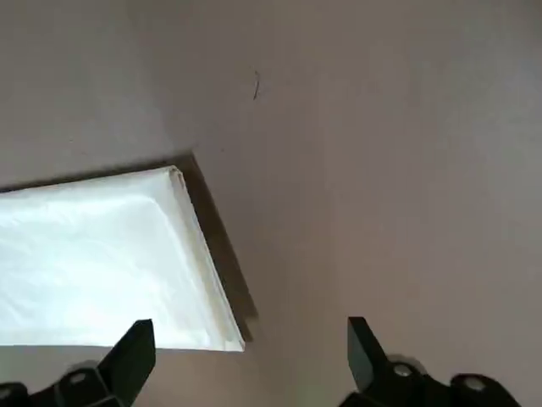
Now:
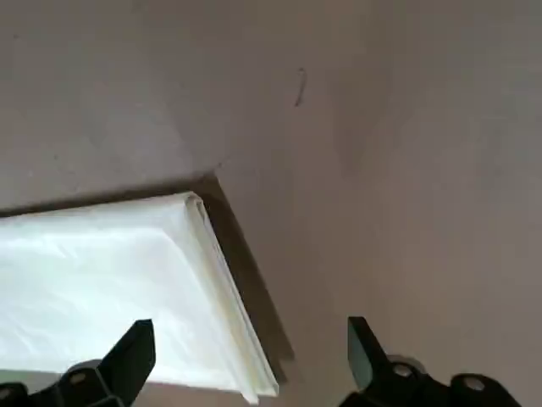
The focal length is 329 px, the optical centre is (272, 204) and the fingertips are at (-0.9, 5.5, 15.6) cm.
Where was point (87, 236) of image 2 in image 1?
[86, 205]
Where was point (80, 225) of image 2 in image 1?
[80, 195]
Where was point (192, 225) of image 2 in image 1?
[174, 193]
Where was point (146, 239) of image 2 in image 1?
[136, 207]
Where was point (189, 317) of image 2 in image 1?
[169, 278]
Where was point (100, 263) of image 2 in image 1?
[94, 231]
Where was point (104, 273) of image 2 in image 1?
[97, 240]
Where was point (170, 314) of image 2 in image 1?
[153, 276]
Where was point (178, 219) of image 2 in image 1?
[162, 189]
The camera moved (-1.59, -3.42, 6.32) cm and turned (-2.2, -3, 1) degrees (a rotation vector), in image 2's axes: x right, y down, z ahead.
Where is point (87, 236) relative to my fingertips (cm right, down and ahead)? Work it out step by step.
In image 1: (86, 205)
Lens distortion: small
With the camera's turn undone = (86, 205) rotated by (2.2, 3, -1) degrees = (108, 196)
Shift in y = 196 - 236 = -40 px
Pixels from centre = 196 - 204 = -8 px
Depth = (focal length × move down - pixels from centre × move ahead) / shift = (329 × (-3.42) - (-8) × 6.32) / (-40) = (-1125.18 - (-50.56)) / (-40) = -1074.62 / (-40) = 26.9 cm
Right of the camera = (x - centre x) × depth / focal length = (87 - 272) × 26.9 / 329 = -15.1 cm
Down from the camera = (y - centre y) × depth / focal length = (236 - 204) × 26.9 / 329 = 2.6 cm
Offset = (right, down, depth) - fingertips = (-15.1, 2.6, 26.9) - (-0.9, 5.5, 15.6) = (-14.2, -2.9, 11.3) cm
Between the fingers? no
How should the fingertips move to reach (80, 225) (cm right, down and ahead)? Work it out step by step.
In image 1: (80, 195)
Lens distortion: small
With the camera's turn undone = (80, 195) rotated by (2.2, 3, -1) degrees = (102, 186)
Shift in y = 186 - 225 = -39 px
Pixels from centre = 186 - 204 = -18 px
Depth = (focal length × move down - pixels from centre × move ahead) / shift = (329 × (-3.42) - (-18) × 6.32) / (-39) = (-1125.18 - (-113.76)) / (-39) = -1011.42 / (-39) = 25.9 cm
Right of the camera = (x - centre x) × depth / focal length = (80 - 272) × 25.9 / 329 = -15.1 cm
Down from the camera = (y - centre y) × depth / focal length = (225 - 204) × 25.9 / 329 = 1.7 cm
Offset = (right, down, depth) - fingertips = (-15.1, 1.7, 25.9) - (-0.9, 5.5, 15.6) = (-14.2, -3.8, 10.3) cm
Between the fingers? no
